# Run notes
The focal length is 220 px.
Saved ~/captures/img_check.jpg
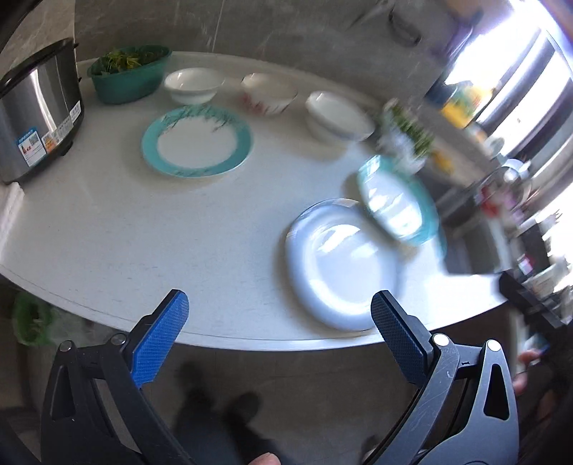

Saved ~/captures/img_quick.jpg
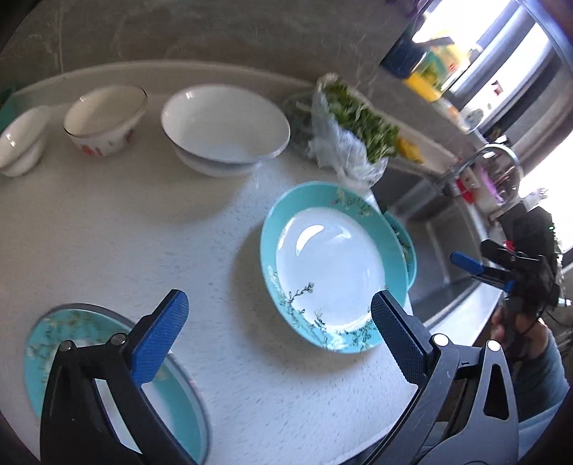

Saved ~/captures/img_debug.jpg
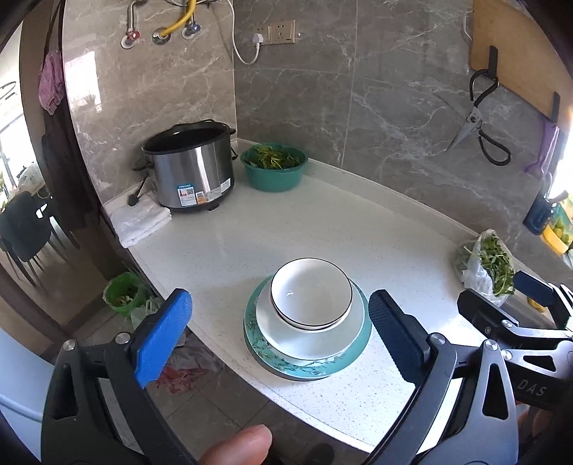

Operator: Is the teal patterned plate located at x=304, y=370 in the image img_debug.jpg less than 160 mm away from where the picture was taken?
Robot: No.
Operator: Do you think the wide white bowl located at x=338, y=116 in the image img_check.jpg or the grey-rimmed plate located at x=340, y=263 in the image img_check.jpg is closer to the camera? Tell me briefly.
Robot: The grey-rimmed plate is closer.
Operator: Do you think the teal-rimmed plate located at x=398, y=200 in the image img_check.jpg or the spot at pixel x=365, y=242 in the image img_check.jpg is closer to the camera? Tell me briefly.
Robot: The spot at pixel x=365, y=242 in the image img_check.jpg is the nearer one.
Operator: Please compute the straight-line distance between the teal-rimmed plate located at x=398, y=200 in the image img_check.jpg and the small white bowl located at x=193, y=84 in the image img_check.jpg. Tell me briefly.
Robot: ~504 mm
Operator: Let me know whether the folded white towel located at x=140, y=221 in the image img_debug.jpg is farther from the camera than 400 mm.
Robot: Yes.
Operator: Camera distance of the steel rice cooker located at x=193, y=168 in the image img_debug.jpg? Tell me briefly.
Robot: About 487 mm.
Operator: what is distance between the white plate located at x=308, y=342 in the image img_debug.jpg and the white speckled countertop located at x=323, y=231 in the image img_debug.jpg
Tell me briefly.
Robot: 316 mm or so.
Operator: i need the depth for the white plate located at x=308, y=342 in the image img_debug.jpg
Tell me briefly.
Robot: Its depth is about 269 mm.
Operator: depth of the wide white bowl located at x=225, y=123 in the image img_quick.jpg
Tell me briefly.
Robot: Maybe 290 mm.
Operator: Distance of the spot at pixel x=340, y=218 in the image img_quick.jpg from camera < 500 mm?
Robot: Yes.
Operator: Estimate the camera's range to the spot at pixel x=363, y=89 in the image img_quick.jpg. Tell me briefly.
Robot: It's about 358 mm away.
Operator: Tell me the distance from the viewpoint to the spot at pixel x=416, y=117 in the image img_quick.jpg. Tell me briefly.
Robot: 440 mm from the camera.
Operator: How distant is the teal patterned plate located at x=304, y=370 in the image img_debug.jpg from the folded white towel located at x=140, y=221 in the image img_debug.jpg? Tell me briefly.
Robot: It comes to 536 mm.
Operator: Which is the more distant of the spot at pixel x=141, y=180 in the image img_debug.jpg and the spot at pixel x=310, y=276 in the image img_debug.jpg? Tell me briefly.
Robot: The spot at pixel x=141, y=180 in the image img_debug.jpg is further.
